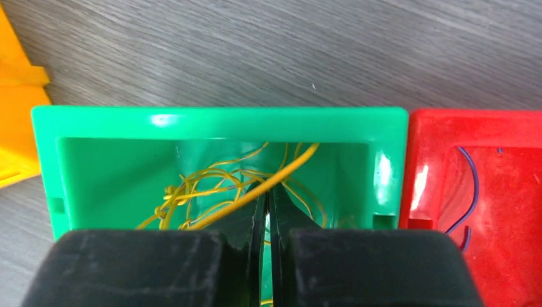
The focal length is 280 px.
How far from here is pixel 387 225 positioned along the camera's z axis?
3.41 inches

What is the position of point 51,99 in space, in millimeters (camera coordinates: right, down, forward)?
(-144, -36, 178)

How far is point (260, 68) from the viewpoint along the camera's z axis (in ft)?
0.509

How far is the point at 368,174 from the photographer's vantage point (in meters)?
0.083

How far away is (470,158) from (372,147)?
95mm

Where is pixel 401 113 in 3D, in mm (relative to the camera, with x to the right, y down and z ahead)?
(36, -12, 78)

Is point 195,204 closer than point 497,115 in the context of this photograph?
No

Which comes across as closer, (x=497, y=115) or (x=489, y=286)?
(x=497, y=115)

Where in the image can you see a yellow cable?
(293, 167)

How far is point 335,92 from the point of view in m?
0.152

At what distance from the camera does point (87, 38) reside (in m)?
0.166

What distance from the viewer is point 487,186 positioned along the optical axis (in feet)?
0.487

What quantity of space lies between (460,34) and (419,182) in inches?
4.09

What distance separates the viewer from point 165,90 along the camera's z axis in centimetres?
16.6

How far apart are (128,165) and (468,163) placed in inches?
6.80

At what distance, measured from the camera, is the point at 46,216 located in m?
0.199

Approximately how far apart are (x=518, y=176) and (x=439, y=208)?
0.338 feet

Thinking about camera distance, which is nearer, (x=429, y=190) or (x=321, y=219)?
(x=429, y=190)

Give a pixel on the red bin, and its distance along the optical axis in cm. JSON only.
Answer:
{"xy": [505, 212], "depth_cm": 15.0}
